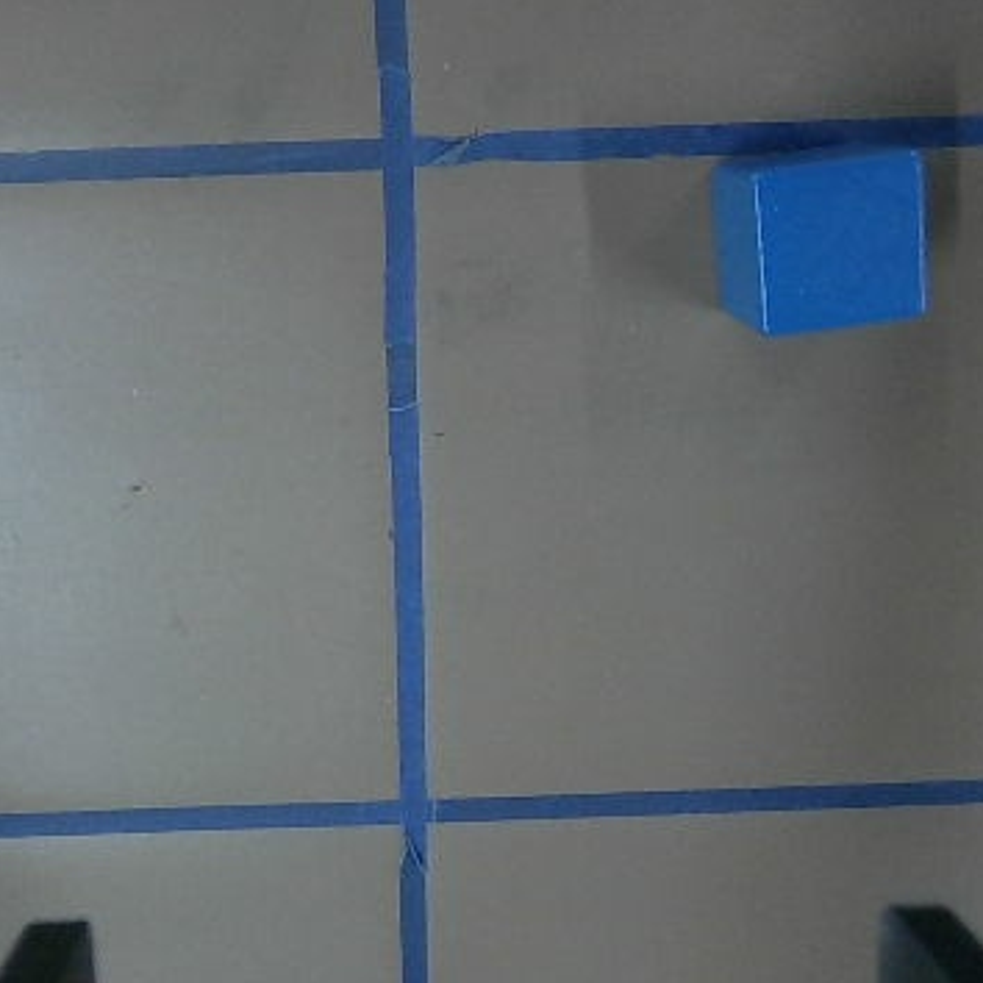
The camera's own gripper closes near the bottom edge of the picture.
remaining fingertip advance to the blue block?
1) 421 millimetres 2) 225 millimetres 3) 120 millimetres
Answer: 2
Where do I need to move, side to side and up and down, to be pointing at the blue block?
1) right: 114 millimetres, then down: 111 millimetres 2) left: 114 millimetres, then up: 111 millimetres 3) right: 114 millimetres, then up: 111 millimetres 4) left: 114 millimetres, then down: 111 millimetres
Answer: 3
